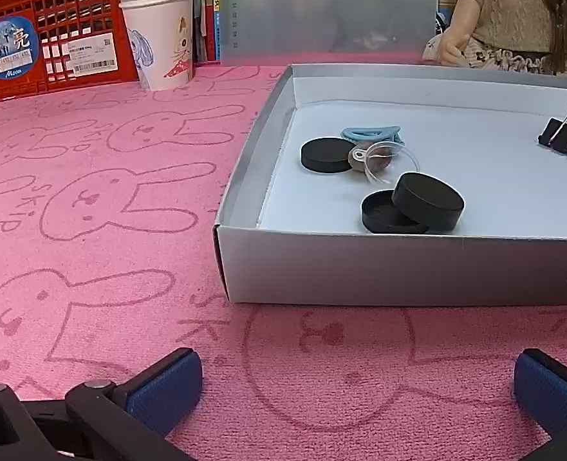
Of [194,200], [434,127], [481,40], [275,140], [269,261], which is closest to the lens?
[269,261]

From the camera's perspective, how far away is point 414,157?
27.7cm

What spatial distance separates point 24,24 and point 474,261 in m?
0.552

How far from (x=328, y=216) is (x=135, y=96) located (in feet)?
0.971

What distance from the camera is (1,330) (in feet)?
0.604

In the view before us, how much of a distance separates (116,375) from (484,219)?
0.594 feet

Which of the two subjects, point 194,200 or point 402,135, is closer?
point 194,200

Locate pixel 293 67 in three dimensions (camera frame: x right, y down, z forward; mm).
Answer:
(5, -123, 352)

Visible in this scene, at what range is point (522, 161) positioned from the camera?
268 millimetres

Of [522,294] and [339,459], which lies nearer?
[339,459]

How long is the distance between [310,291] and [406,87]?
228 mm

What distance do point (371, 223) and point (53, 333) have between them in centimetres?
14.8

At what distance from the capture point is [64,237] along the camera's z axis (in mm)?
239

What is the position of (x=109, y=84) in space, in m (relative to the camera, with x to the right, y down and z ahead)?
(-0.199, -0.161, 0.498)

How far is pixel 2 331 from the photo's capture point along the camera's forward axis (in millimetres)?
184

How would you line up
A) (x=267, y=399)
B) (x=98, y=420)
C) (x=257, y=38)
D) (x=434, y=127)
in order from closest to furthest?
(x=98, y=420), (x=267, y=399), (x=434, y=127), (x=257, y=38)

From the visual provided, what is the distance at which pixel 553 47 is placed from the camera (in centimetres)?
35.9

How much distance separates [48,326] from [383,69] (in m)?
0.284

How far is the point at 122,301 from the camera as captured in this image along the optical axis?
195mm

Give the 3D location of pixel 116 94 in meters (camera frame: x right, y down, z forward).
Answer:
(-0.173, -0.136, 0.455)

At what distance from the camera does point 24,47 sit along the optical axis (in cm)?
48.9

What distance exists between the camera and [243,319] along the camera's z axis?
0.181 m
